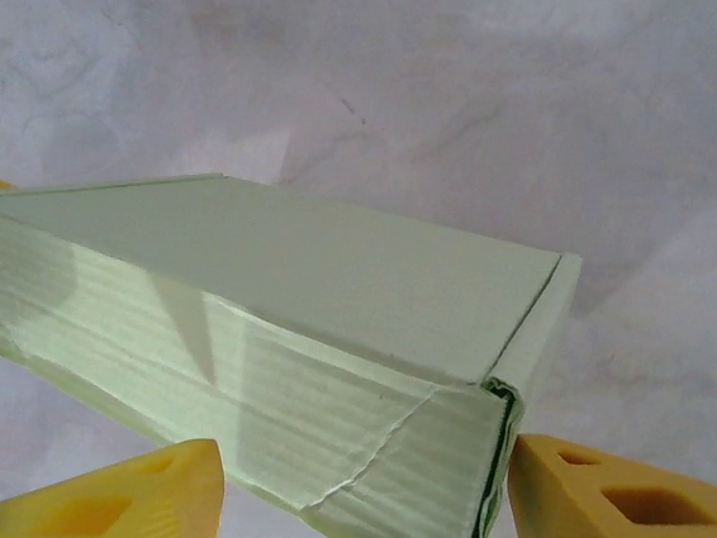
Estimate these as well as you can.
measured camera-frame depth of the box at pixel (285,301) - 9.8 cm
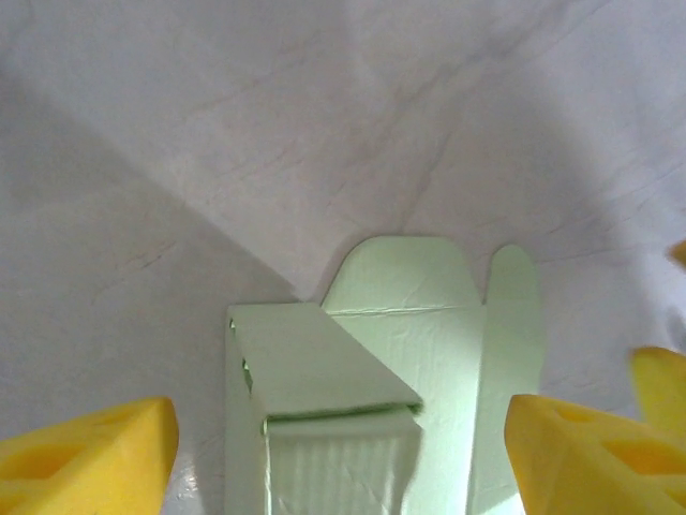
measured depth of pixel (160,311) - 17.3 cm
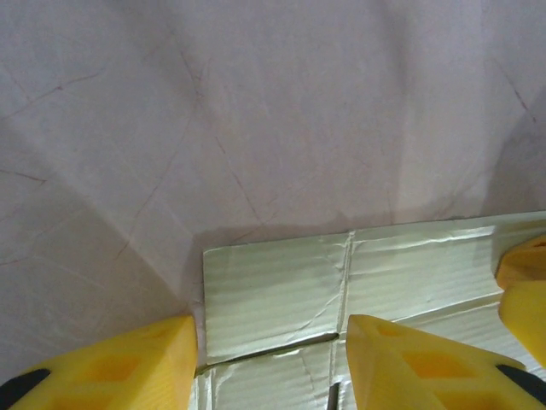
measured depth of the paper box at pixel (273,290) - 10.0 cm
